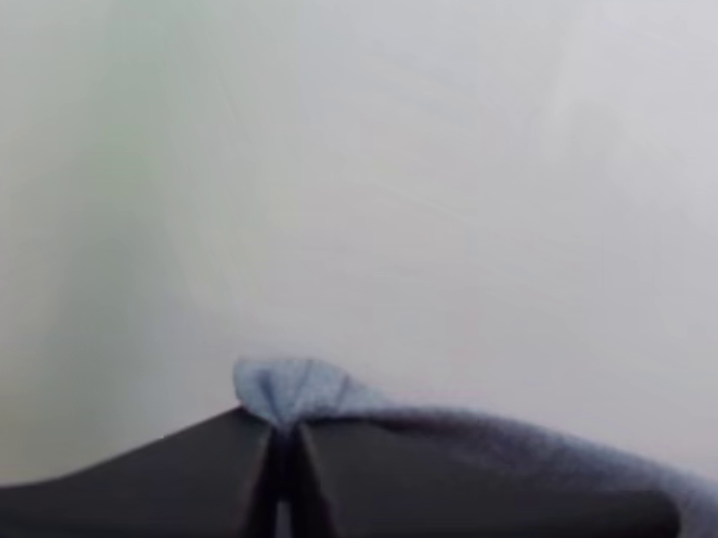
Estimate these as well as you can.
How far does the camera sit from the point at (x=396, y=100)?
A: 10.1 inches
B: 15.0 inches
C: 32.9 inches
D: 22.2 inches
B
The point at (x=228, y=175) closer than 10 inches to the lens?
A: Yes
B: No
B
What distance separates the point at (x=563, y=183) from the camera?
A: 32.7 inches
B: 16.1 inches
B
